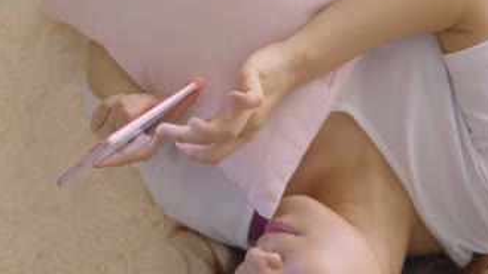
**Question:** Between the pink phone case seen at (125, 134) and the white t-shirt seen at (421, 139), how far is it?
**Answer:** Around 32.3 centimetres.

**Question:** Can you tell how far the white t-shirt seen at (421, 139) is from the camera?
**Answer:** Around 113.8 centimetres.

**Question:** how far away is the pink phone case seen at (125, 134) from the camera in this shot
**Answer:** Around 96.8 centimetres.

